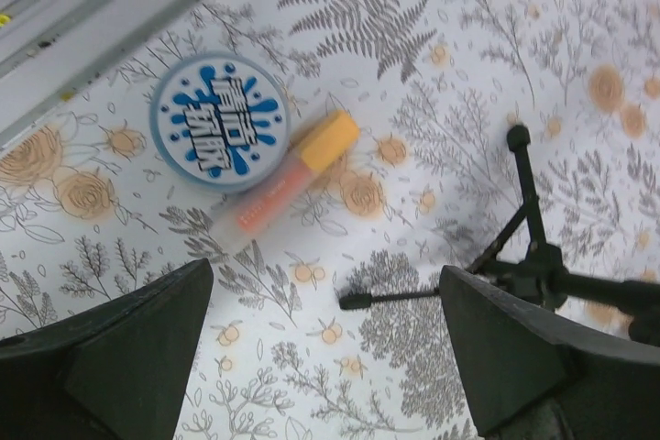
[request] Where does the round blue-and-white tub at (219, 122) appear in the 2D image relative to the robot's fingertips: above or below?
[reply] The round blue-and-white tub at (219, 122) appears above the robot's fingertips in the 2D image.
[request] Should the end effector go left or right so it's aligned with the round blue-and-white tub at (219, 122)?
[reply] I'd say left.
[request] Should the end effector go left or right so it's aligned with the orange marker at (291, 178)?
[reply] I'd say left.
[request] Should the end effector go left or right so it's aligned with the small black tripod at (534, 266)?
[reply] I'd say right.
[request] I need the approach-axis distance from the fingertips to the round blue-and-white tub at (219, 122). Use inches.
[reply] Still 2.8 inches.
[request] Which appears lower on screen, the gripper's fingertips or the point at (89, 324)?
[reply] The point at (89, 324) is lower in the photo.
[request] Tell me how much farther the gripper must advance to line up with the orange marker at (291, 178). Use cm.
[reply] The orange marker at (291, 178): 9.9 centimetres.
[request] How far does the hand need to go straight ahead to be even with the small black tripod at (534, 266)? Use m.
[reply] Close to 0.050 metres.
